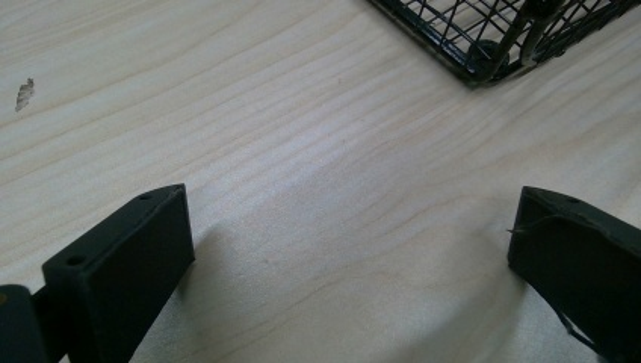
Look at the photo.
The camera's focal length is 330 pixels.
(1) Which one is farther, camera-wise: the spot at pixel 407,318 or the spot at pixel 271,68?
A: the spot at pixel 271,68
B: the spot at pixel 407,318
Solution: A: the spot at pixel 271,68
(2) What is the distance between the camera and the spot at pixel 416,204?
A: 0.183 metres
B: 0.104 metres
Solution: B: 0.104 metres
(3) Say the depth of the spot at pixel 356,168.
A: 0.110 metres
B: 0.161 metres
C: 0.076 metres
Solution: A: 0.110 metres
(4) Which is closest to the camera between the spot at pixel 53,109 and the spot at pixel 132,224?
A: the spot at pixel 132,224
B: the spot at pixel 53,109
Solution: A: the spot at pixel 132,224
(5) Has the spot at pixel 424,291 got more than 0.13 metres of space between it and the camera?
A: Yes
B: No
Solution: B: No
